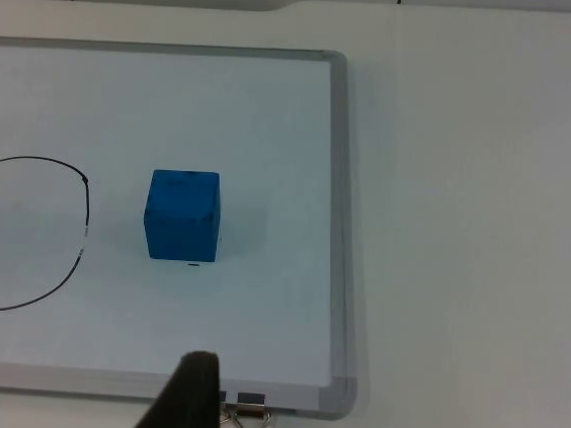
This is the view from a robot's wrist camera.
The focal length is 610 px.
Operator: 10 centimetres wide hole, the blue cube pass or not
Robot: yes
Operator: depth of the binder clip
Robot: approximately 39.4 centimetres
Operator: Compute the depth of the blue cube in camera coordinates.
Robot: approximately 43.1 centimetres
